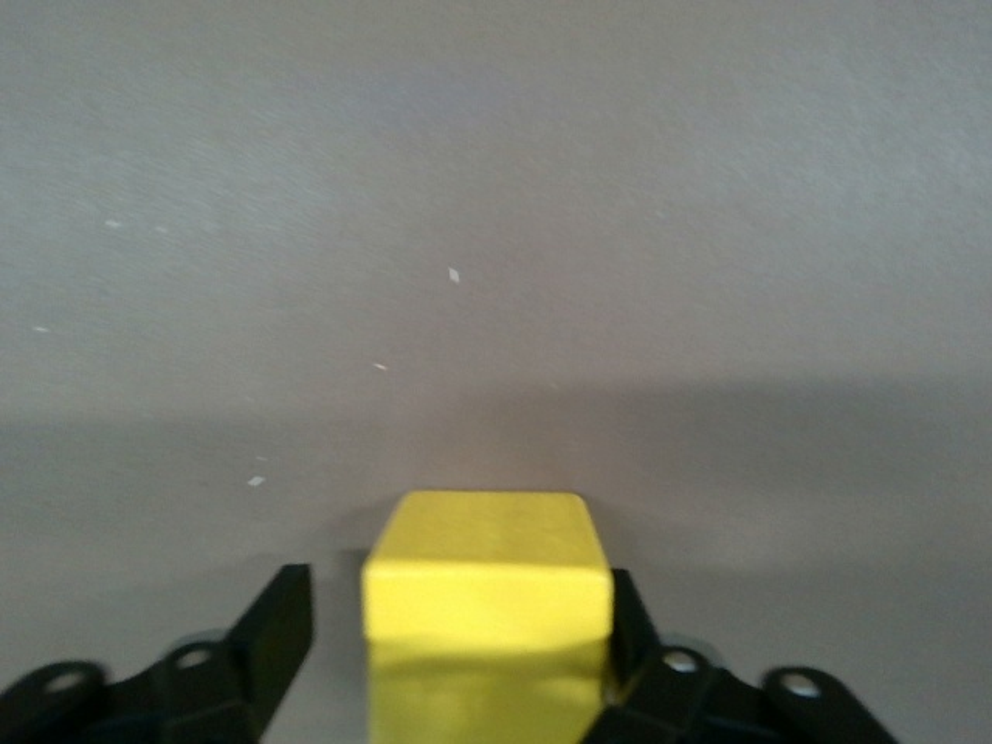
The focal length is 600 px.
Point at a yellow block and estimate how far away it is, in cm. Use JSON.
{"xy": [487, 588], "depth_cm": 11.7}
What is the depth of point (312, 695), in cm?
17.2
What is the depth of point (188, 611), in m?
0.169
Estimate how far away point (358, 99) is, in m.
0.151
